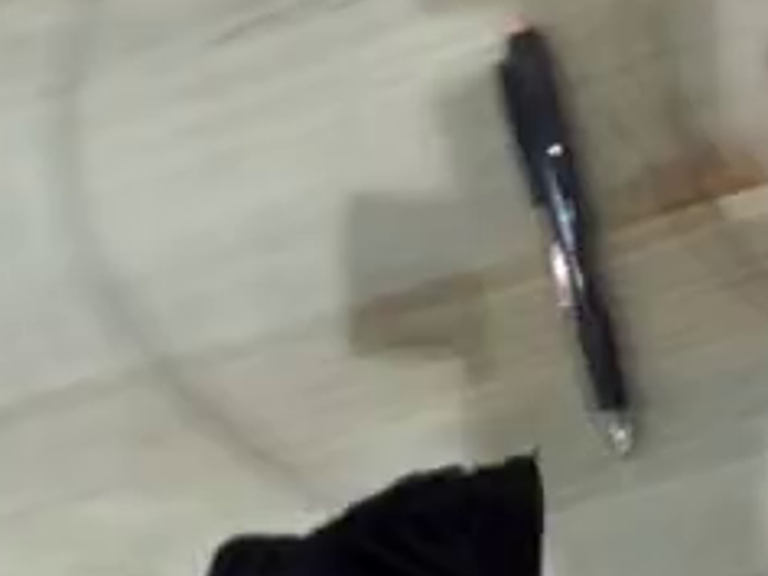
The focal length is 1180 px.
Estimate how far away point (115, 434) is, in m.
0.404
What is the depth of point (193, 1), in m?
0.368
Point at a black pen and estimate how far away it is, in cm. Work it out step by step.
Pixel: (532, 86)
Opposite edges: (518, 35), (623, 455)
Span in the image = √((623 - 518)² + (455 - 35)²) = 433 px
Physical span ≈ 14.5 cm
Depth = focal length · physical span / span in the image = 1180 · 14.5 / 433 = 39.5 cm
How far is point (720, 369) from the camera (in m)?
0.412
